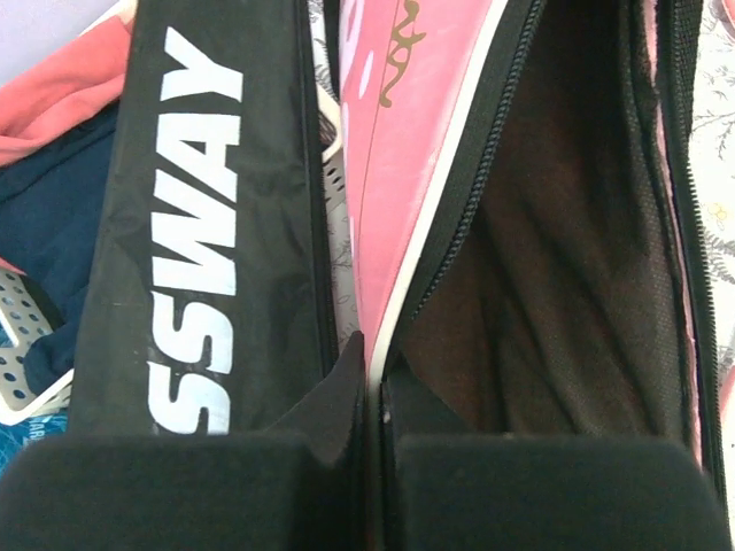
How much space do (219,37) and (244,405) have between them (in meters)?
0.218

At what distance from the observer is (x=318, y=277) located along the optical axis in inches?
11.84

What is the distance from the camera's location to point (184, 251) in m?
0.293

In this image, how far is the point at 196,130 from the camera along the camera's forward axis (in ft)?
0.955

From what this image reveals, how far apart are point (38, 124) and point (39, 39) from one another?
0.322 ft

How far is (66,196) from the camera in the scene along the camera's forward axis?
37.1cm

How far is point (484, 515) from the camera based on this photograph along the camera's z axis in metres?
0.031

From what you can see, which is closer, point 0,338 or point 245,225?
point 245,225

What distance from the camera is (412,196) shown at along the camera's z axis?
0.105 m

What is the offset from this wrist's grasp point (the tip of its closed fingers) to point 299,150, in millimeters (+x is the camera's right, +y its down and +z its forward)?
(-44, -95, 147)

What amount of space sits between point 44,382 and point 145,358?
0.079 meters

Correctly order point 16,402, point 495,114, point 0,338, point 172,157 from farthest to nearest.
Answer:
1. point 0,338
2. point 16,402
3. point 172,157
4. point 495,114

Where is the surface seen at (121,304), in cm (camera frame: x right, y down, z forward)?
(-14.7, 1.7, 29.8)

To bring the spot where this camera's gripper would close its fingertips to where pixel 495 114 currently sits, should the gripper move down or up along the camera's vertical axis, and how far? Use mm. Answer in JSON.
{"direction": "up", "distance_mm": 51}

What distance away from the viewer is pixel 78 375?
0.299m

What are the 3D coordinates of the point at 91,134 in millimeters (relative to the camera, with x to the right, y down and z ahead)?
(-205, -104, 372)

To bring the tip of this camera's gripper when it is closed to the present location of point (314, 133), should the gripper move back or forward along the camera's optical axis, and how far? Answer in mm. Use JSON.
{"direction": "forward", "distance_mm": 149}

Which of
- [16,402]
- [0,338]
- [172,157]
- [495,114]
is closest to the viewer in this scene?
[495,114]

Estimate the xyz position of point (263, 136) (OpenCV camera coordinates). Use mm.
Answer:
(-61, -82, 293)

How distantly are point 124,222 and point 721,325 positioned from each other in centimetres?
38.5

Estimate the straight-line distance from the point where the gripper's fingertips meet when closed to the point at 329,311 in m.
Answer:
0.157

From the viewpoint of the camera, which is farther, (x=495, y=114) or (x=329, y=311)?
(x=329, y=311)

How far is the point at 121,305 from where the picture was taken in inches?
11.74

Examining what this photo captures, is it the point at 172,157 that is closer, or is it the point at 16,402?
the point at 172,157

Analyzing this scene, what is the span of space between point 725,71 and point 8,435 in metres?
0.582

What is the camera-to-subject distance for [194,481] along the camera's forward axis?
3.2 cm
